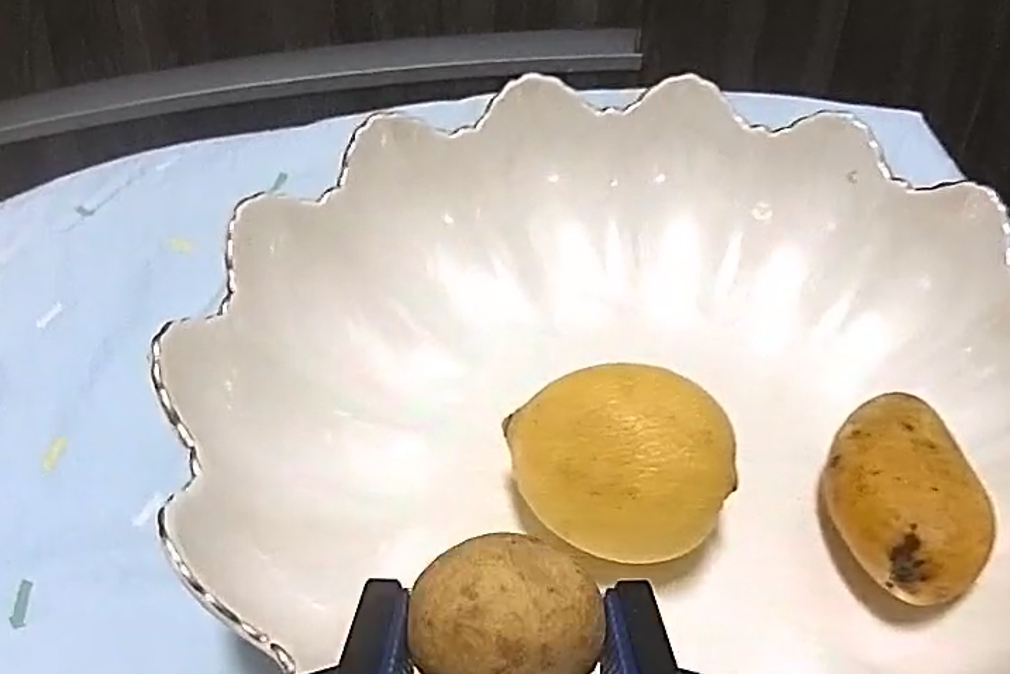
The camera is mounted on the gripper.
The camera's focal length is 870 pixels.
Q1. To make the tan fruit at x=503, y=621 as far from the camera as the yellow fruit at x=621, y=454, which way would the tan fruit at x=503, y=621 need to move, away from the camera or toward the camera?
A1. Away from the camera.

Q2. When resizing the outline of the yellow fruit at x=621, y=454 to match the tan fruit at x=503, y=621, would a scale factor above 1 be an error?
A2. Yes.

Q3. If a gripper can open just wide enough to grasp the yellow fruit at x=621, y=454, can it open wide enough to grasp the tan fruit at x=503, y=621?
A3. Yes.

